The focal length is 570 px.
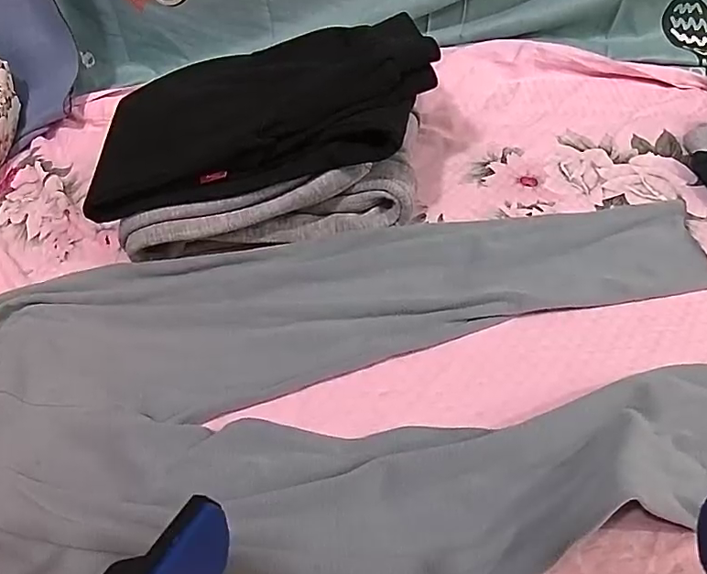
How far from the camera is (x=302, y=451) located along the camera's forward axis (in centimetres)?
29.1

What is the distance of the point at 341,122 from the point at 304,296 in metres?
0.13

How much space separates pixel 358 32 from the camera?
18.15 inches

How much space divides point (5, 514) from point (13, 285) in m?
0.26

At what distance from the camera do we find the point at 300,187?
411 millimetres

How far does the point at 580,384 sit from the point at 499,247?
0.13 metres

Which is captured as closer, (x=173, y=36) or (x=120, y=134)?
(x=120, y=134)

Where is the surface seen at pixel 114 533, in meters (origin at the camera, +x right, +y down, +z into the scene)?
(-0.136, 0.127, 0.266)

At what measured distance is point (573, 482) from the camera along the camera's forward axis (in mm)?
235

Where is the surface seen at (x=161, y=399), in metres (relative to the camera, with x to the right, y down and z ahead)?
(-0.126, 0.069, 0.344)

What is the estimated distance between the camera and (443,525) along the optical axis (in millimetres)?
244

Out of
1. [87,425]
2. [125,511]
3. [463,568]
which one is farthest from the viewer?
[87,425]

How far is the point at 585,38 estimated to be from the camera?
620mm

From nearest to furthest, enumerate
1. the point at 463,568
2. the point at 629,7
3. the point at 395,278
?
1. the point at 463,568
2. the point at 395,278
3. the point at 629,7

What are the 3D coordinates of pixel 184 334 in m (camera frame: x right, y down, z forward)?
(-0.119, 0.031, 0.383)

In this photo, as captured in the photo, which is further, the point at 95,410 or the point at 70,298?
the point at 70,298

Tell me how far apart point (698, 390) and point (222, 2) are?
68.8 cm

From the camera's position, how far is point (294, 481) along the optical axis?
278 mm

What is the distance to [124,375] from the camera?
364 millimetres

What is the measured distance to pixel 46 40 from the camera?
2.093ft

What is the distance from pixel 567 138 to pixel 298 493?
0.42 metres

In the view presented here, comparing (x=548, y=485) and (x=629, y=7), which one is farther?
(x=629, y=7)

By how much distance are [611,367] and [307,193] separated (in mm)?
243
